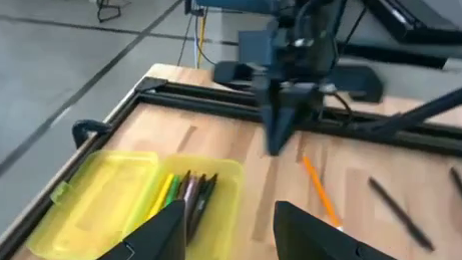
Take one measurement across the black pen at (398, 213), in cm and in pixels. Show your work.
Real size ≈ 13.9 cm
Edges: (368, 179), (431, 250)
Size in the image = √((431 - 368)² + (250 - 179)²) = 95 px
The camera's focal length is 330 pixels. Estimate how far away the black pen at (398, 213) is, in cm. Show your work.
Distance from the camera = focal length × real size / size in the image = 330 × 13.9 / 95 = 48.3 cm
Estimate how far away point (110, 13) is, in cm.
348.3
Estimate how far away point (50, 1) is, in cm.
382.2
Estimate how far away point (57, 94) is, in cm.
236.1
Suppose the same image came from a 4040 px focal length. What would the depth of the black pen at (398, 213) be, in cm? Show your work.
Distance from the camera = focal length × real size / size in the image = 4040 × 13.9 / 95 = 591.1 cm
